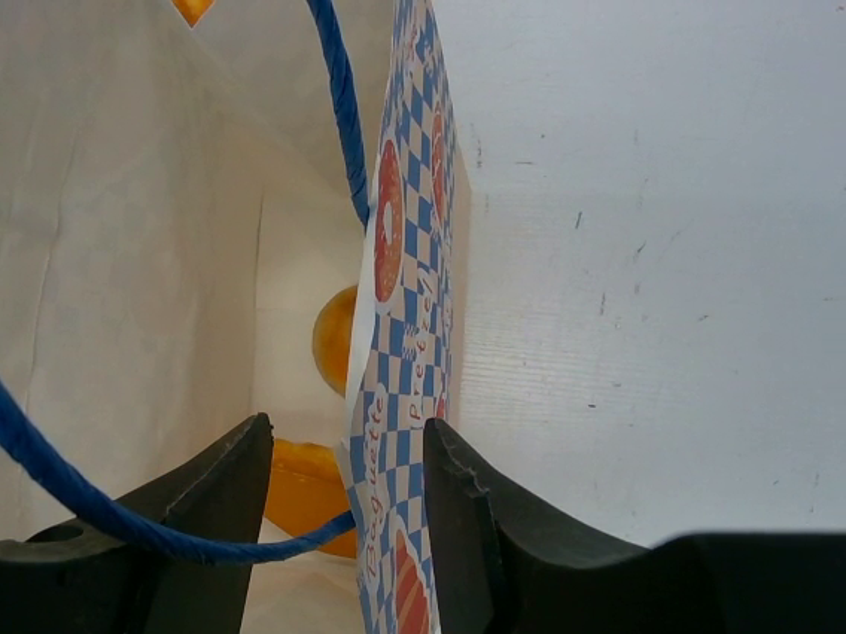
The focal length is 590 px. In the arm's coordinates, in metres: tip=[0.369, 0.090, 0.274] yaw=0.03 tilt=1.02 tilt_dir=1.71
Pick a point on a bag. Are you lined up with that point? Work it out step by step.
Bag: at (236, 234)
Going straight down, the gripper lands at: (422, 436)
Error right in the picture ≈ -0.115 m
Error up in the picture ≈ 0.129 m
Picture right, in the arm's axes = (cos(yaw), sin(yaw)) = (cos(0.03), sin(0.03)) = (1.000, 0.030)
Picture up, in the arm's axes = (-sin(yaw), cos(yaw)) = (-0.030, 1.000)
Move = error right * picture right + error up * picture up = -0.115 * (1.000, 0.030) + 0.129 * (-0.030, 1.000) = (-0.119, 0.126) m
New position = tip + move = (0.369, 0.090) + (-0.119, 0.126) = (0.250, 0.216) m
Length of the move = sqrt((-0.119)^2 + 0.126^2) = 0.173 m
Lined up (within 0.02 m)? 0.173 >= 0.02, so no
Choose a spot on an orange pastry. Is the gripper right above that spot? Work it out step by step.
Orange pastry: at (334, 320)
Going straight down, the gripper lands at: (422, 436)
Error right in the picture ≈ -0.054 m
Error up in the picture ≈ 0.075 m
Picture right, in the arm's axes = (cos(yaw), sin(yaw)) = (cos(0.03), sin(0.03)) = (1.000, 0.030)
Picture up, in the arm's axes = (-sin(yaw), cos(yaw)) = (-0.030, 1.000)
Move = error right * picture right + error up * picture up = -0.054 * (1.000, 0.030) + 0.075 * (-0.030, 1.000) = (-0.056, 0.073) m
New position = tip + move = (0.369, 0.090) + (-0.056, 0.073) = (0.313, 0.163) m
Length of the move = sqrt((-0.056)^2 + 0.073^2) = 0.092 m
Lined up (within 0.02 m)? 0.092 >= 0.02, so no
